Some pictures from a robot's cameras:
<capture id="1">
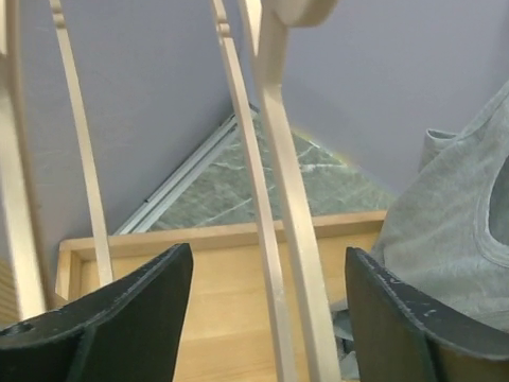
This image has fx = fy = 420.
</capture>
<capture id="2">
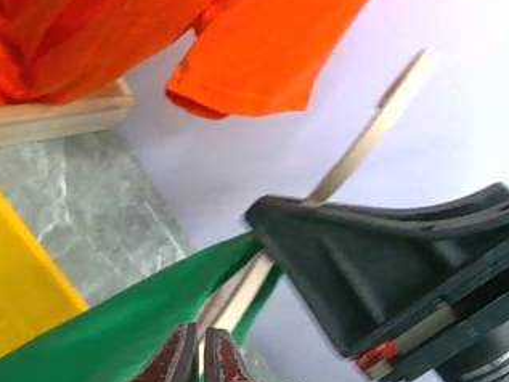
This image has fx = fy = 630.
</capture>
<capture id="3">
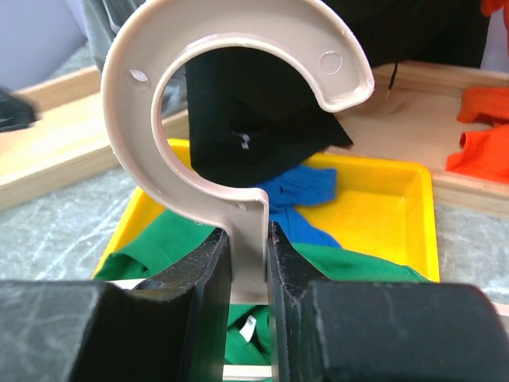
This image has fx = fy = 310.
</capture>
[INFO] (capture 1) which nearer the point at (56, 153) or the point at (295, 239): the point at (295, 239)
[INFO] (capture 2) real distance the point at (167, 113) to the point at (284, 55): 37 cm
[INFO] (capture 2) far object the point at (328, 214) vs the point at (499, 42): the point at (499, 42)
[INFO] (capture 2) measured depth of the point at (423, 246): 27 cm
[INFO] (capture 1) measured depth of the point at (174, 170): 71 cm
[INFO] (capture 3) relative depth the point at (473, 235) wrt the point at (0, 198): -9 cm
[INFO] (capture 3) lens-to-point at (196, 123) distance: 34 cm
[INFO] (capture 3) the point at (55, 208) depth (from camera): 50 cm
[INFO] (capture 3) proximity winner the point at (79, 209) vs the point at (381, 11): the point at (381, 11)
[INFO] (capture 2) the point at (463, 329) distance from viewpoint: 25 cm
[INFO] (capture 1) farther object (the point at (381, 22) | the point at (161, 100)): the point at (161, 100)
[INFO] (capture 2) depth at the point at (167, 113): 84 cm
